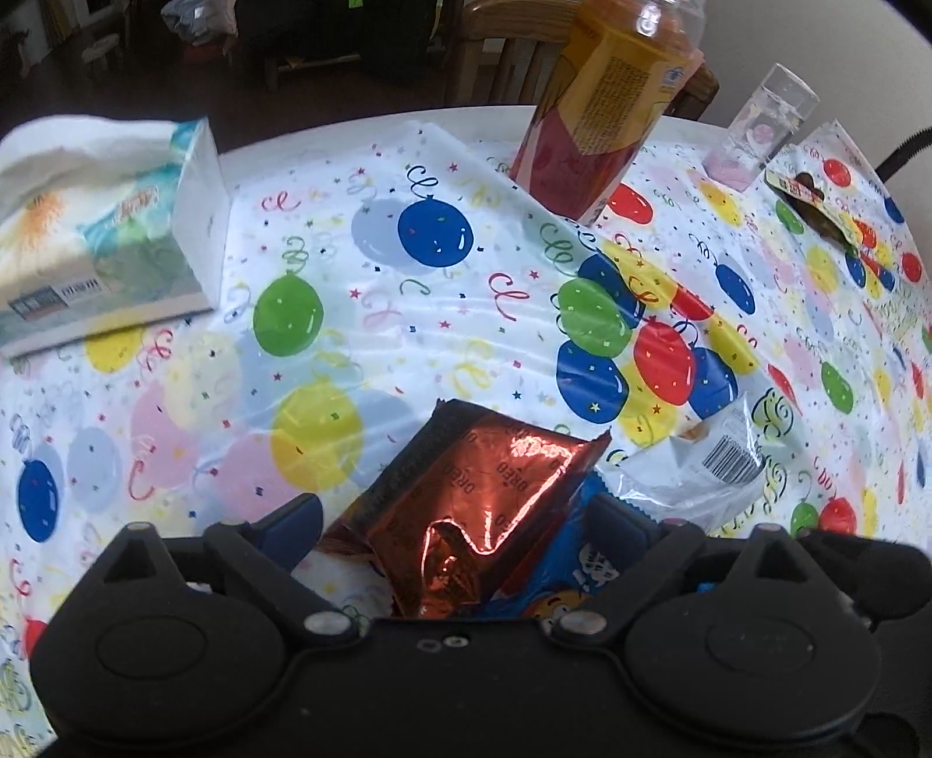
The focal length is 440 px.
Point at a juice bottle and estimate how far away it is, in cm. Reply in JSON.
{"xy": [600, 105], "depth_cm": 17.5}
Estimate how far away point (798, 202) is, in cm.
34.8
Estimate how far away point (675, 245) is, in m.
0.28
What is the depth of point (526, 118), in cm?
30.0
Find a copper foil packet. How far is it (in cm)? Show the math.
Location: (478, 501)
Opposite edges: (393, 593), (538, 427)
Size in the image = √((538 - 393)² + (593 - 427)²) = 220 px
Physical size ≈ 7.3 cm
Distance from the camera = focal length × physical size / size in the image = 440 × 7.3 / 220 = 14.6 cm
